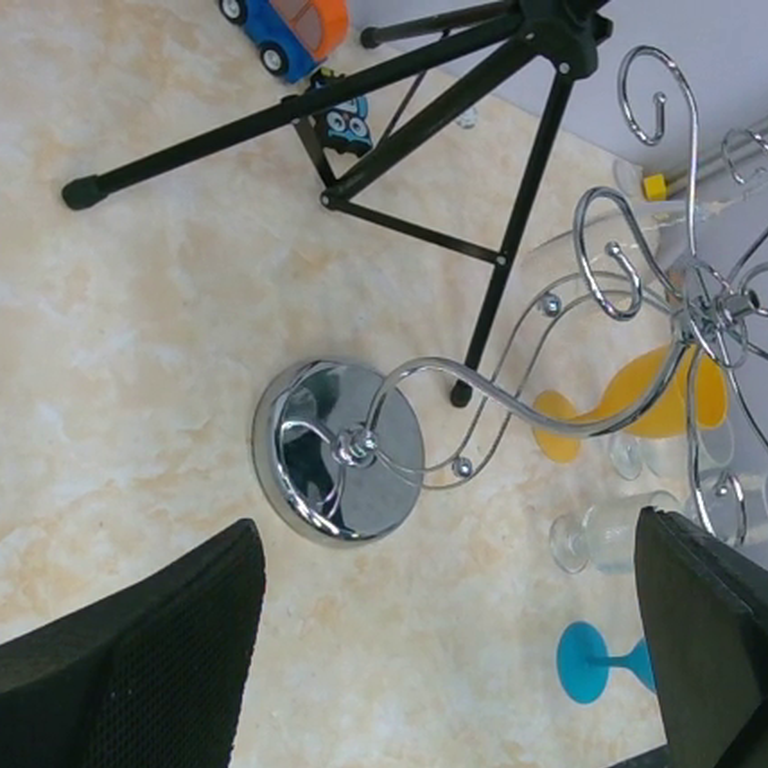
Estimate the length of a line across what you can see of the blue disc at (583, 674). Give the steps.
Real span ~ 7.3 cm
Endpoints: (583, 623), (583, 704)
Span in pixels = 704 - 623 = 81 px
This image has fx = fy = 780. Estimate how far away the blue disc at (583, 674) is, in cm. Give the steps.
Depth = focal length * real span / span in pixels = 780 * 7.3 / 81 = 70.3 cm
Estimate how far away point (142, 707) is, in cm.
8.8
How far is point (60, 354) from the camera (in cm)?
47.6
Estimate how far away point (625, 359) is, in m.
0.91
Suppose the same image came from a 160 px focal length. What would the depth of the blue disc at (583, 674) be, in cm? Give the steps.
Depth = focal length * real span / span in pixels = 160 * 7.3 / 81 = 14.4 cm
